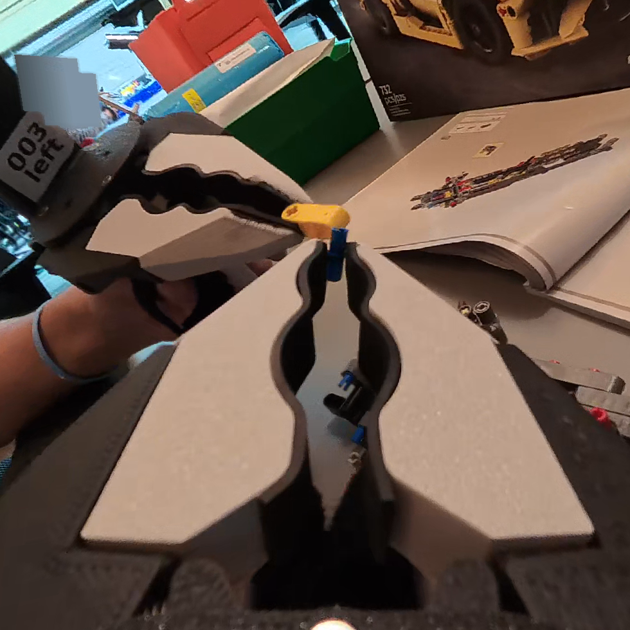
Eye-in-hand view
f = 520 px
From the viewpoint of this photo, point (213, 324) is 10 cm away.
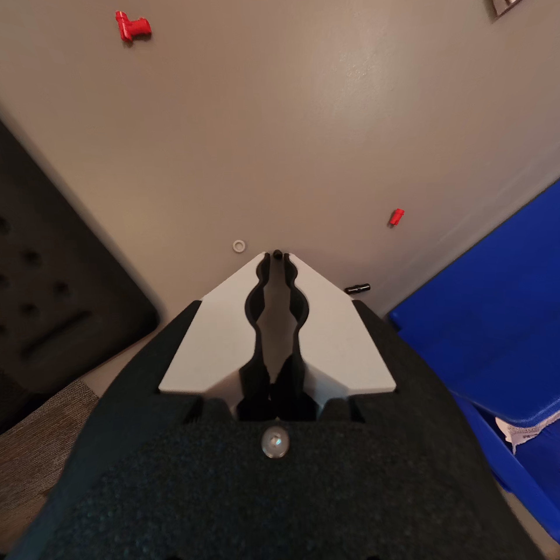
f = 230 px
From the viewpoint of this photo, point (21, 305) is 14 cm away.
